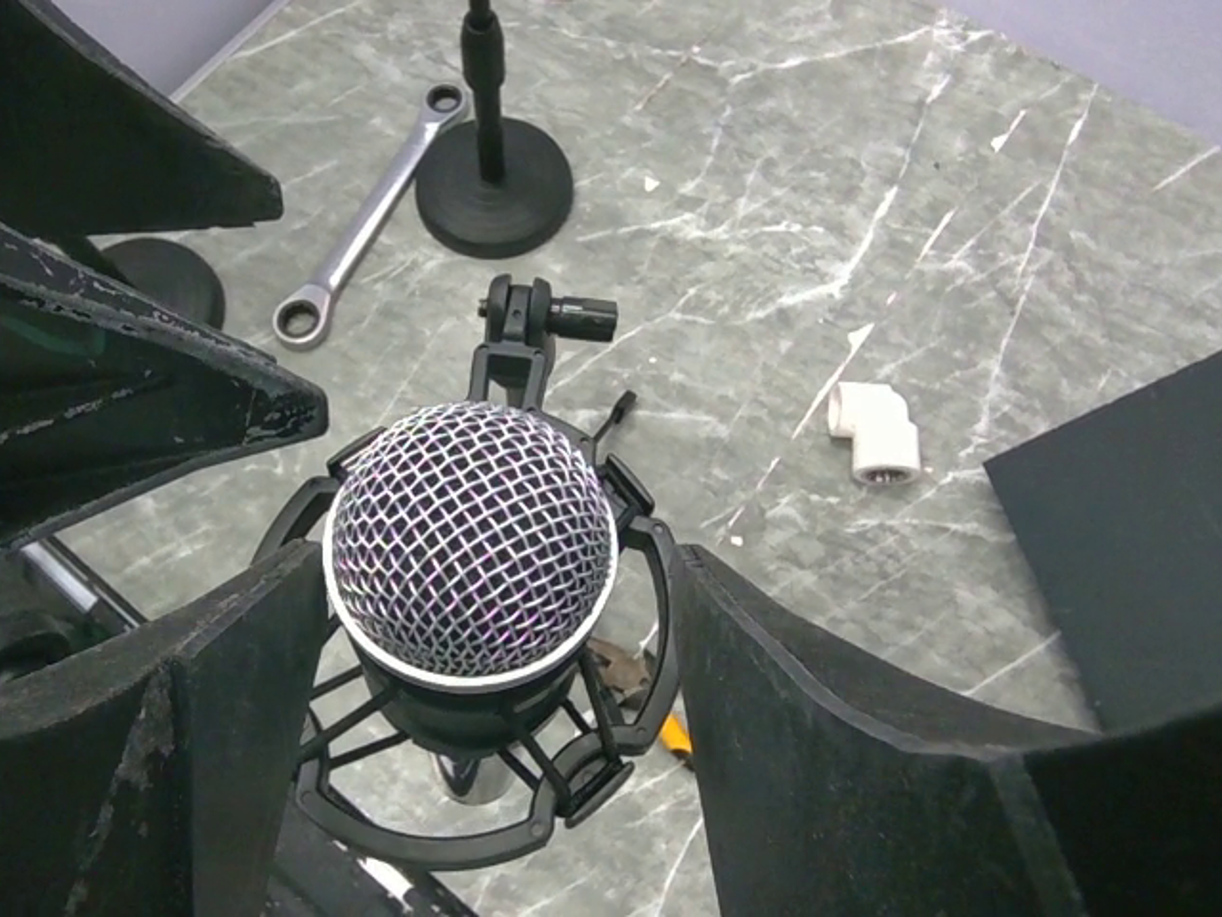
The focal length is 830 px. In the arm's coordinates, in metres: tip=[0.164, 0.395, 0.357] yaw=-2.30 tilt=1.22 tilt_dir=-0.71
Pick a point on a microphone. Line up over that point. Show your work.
Microphone: pixel (474, 545)
Where the gripper would land: (492, 558)
Offset right in the image ≈ -0.001 m
Offset up in the image ≈ -0.002 m
Image right, in the arm's axes = (cos(yaw), sin(yaw)) = (cos(-2.30), sin(-2.30)) = (-0.666, -0.746)
Image up, in the arm's axes = (-sin(yaw), cos(yaw)) = (0.746, -0.666)
Move = offset right × image right + offset up × image up = -0.001 × (-0.666, -0.746) + (-0.002) × (0.746, -0.666) = (-0.001, 0.002) m
Goal = tip + move = (0.164, 0.395) + (-0.001, 0.002) = (0.163, 0.397) m
Distance to move = √((-0.001)² + 0.002²) = 0.002 m
Already lined up (within 0.02 m)? 0.002 < 0.02, so yes
